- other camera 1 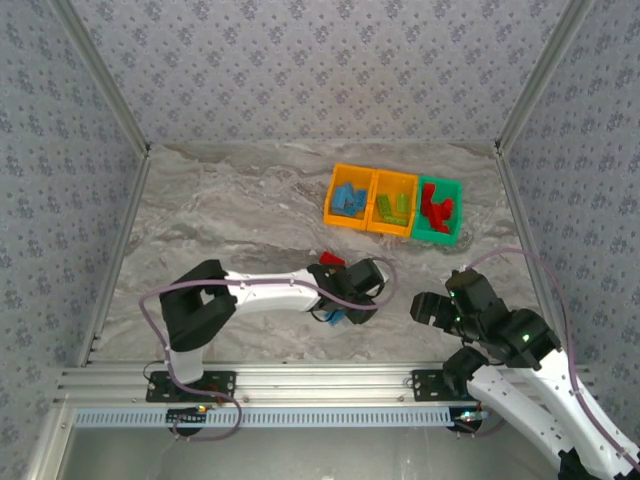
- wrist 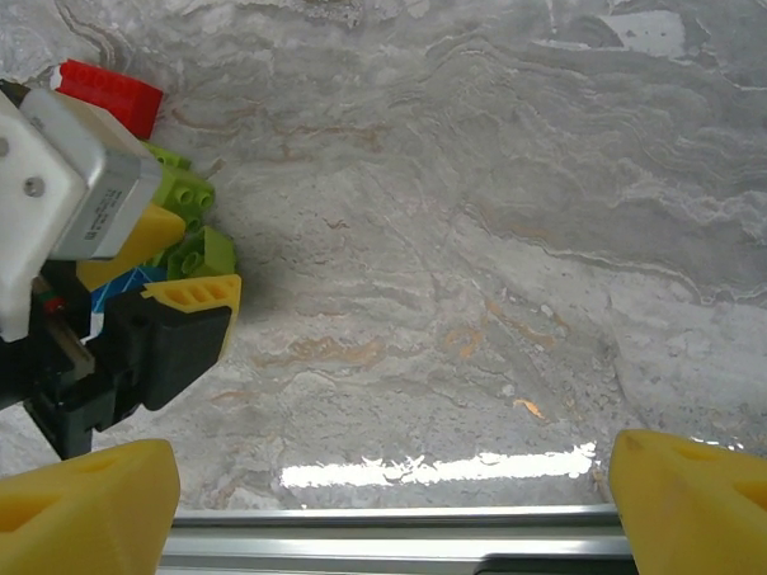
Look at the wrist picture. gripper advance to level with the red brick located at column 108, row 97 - 9.6 in
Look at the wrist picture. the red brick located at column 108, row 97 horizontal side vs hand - left
